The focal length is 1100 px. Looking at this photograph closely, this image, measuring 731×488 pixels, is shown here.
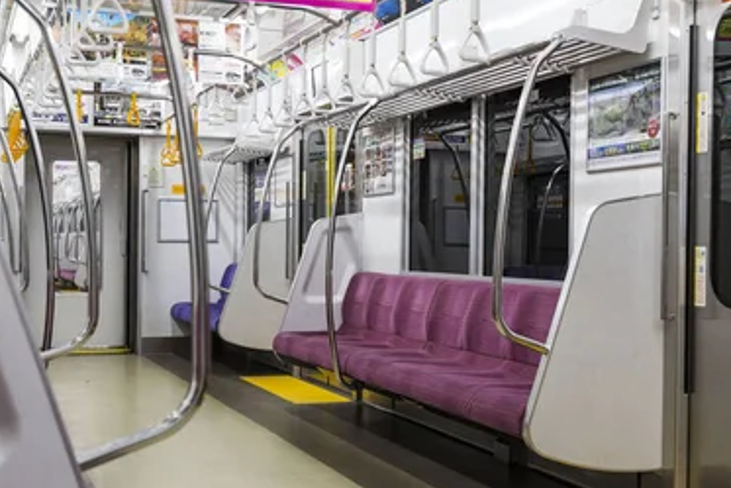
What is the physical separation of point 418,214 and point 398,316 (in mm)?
793

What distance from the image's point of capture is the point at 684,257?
4.30m

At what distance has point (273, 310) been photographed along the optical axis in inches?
344

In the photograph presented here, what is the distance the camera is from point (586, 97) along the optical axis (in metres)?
5.08

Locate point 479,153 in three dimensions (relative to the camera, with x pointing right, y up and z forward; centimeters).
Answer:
(66, 53, 638)

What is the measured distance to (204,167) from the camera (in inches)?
441

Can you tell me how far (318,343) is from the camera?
677 cm

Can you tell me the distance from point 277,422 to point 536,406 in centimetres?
299

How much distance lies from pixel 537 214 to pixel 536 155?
1.03 feet

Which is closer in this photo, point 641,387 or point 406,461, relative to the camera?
point 641,387

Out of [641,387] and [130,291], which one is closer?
[641,387]

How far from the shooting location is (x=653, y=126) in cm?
454

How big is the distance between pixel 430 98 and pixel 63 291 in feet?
20.6

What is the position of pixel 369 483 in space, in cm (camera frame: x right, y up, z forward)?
(2, -112, 510)

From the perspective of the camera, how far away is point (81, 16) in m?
6.81

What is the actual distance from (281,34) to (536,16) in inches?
227

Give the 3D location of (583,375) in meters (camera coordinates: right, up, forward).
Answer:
(0.85, -0.51, 4.23)

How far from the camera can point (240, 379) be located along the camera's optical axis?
355 inches

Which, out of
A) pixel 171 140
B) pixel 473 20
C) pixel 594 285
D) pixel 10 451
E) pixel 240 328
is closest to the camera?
pixel 10 451

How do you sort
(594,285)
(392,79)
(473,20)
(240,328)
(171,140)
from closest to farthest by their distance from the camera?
(594,285) < (473,20) < (392,79) < (240,328) < (171,140)

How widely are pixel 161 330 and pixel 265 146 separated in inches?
102

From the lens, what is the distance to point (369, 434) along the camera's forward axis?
20.9 ft

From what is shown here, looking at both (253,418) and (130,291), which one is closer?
(253,418)
